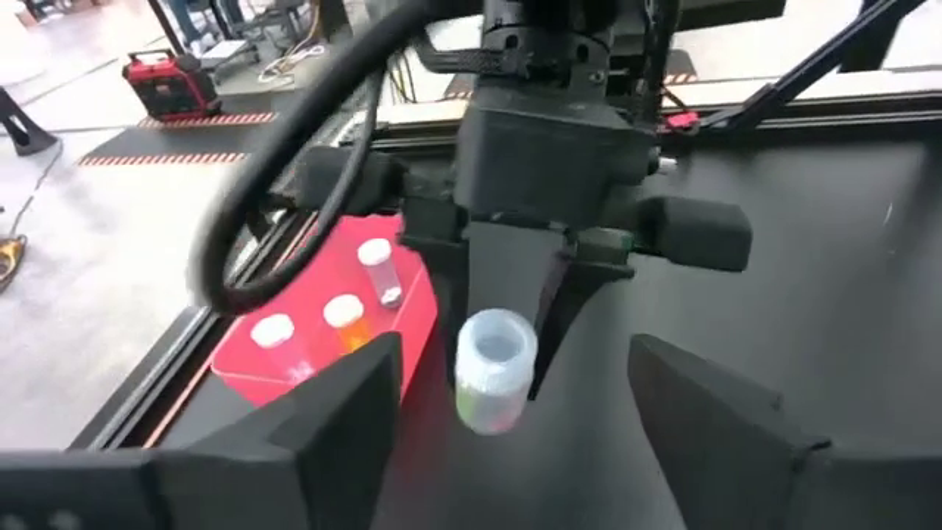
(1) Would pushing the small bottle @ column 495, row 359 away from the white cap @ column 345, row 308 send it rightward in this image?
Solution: Yes.
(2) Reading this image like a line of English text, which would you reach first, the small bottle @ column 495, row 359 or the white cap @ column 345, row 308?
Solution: The white cap.
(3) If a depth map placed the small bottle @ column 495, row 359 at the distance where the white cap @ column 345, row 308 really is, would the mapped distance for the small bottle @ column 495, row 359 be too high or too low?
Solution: Too high.
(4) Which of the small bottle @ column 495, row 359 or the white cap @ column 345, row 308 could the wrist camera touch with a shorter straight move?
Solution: The small bottle.
